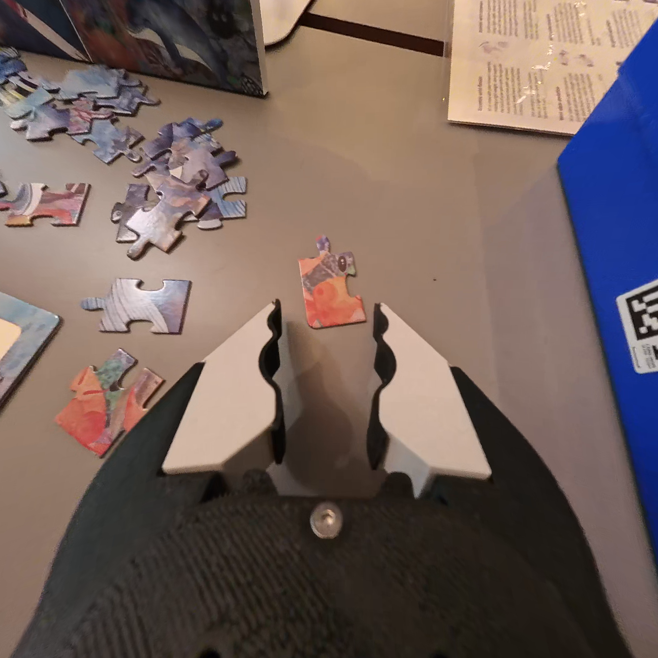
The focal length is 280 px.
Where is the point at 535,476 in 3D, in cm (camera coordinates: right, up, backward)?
(4.5, -3.3, -6.1)

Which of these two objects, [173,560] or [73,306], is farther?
[73,306]

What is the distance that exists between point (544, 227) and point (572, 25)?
221 millimetres

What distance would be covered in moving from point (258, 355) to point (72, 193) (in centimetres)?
20.5

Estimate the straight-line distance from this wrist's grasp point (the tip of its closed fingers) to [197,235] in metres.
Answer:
0.101

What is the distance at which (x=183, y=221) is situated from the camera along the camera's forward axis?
7.18 inches

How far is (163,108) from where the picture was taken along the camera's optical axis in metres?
0.216

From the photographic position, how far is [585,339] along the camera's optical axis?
0.156 m

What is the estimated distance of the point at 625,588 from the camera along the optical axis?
12.2cm

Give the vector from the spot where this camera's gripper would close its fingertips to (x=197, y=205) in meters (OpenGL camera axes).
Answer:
(-0.087, 0.067, -0.030)

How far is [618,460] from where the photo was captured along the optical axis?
13.7cm

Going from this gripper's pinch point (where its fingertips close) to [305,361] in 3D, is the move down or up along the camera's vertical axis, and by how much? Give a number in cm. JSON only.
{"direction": "down", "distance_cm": 3.2}

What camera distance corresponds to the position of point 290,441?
0.462 feet

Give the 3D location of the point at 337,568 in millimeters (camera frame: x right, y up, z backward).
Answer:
(1, -38, -44)

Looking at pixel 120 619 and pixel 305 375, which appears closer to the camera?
pixel 120 619

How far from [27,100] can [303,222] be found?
0.248 meters

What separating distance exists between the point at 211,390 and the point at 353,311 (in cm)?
9.8

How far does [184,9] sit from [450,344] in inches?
10.96

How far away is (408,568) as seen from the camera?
44 millimetres

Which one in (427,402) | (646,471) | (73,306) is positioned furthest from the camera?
(73,306)

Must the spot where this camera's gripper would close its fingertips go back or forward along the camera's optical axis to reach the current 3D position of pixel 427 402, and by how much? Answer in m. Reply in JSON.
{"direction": "back", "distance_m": 0.074}

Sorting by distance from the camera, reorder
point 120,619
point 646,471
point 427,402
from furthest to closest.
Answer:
1. point 646,471
2. point 427,402
3. point 120,619

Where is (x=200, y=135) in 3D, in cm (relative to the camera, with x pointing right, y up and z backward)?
(-9.5, 14.3, -20.5)

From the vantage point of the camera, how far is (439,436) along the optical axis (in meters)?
0.069

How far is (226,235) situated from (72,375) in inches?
4.60

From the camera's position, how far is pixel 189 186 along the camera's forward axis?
0.187 m

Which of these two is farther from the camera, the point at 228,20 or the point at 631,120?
the point at 228,20
